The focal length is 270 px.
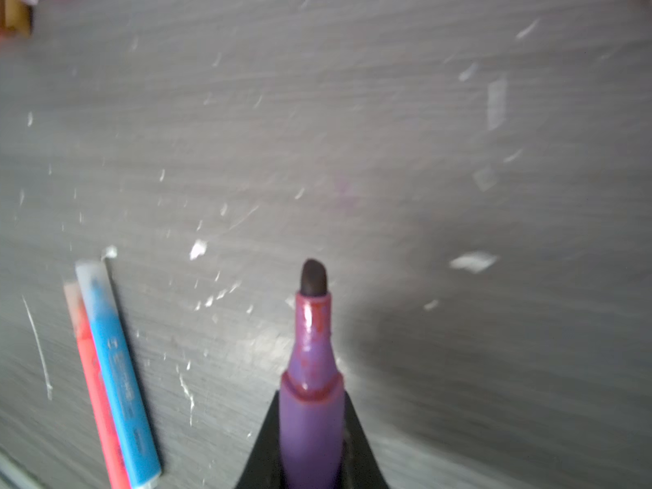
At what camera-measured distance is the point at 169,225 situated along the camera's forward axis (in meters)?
0.158

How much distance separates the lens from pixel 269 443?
0.207 feet

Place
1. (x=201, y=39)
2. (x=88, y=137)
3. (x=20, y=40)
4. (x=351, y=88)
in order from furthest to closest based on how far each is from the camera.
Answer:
(x=20, y=40)
(x=88, y=137)
(x=201, y=39)
(x=351, y=88)

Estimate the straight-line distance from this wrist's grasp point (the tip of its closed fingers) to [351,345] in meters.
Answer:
0.037

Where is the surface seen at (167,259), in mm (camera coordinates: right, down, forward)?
(-95, 9, 158)

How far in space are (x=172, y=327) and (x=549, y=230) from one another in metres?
0.187

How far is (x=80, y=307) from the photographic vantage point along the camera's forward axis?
16.6 centimetres

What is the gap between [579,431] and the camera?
10.0 cm

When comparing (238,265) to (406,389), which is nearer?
(406,389)

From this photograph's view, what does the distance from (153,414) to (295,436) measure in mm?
158

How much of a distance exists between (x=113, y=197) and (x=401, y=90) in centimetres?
18.3

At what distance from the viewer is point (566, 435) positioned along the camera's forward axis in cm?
10.1

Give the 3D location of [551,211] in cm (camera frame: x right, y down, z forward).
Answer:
(8.0, -1.1, 10.3)

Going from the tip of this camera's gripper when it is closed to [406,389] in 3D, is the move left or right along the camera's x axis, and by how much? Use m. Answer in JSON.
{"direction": "right", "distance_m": 0.040}

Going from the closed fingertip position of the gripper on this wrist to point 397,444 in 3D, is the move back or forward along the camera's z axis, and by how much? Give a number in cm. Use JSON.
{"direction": "forward", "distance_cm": 2.5}

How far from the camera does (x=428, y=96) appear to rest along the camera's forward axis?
115 millimetres

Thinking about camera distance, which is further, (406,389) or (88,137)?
(88,137)

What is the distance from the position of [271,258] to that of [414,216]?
0.070 m

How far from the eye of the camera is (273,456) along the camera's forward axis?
61 millimetres

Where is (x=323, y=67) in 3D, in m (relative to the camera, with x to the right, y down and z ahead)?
(-0.002, -0.077, 0.129)

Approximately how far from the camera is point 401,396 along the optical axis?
4.65 inches

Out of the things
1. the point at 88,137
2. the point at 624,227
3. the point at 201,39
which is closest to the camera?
the point at 624,227

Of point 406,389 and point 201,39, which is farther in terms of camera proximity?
point 201,39

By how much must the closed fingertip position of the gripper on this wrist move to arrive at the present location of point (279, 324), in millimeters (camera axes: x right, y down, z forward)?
(-18, -13, 42)

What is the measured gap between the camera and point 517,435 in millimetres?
106

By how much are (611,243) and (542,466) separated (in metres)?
0.078

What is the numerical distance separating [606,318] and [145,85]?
246mm
